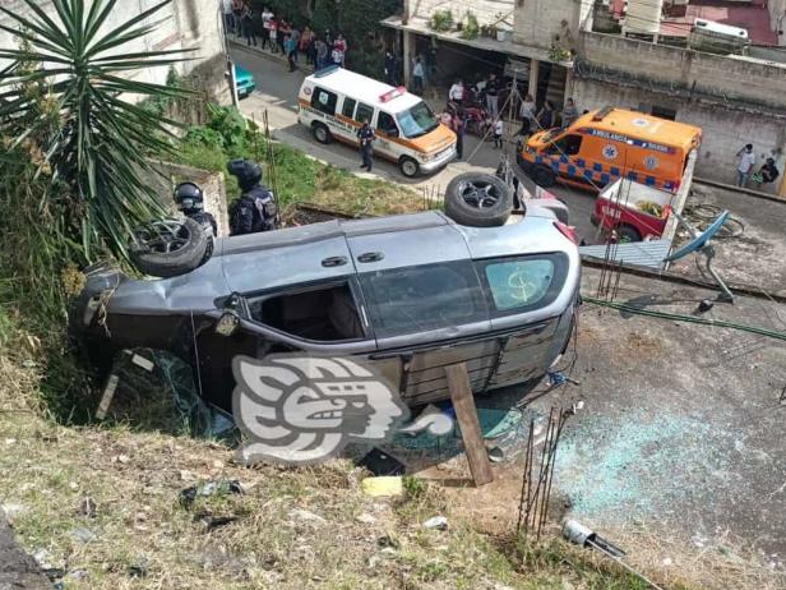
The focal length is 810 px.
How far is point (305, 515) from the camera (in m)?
5.887
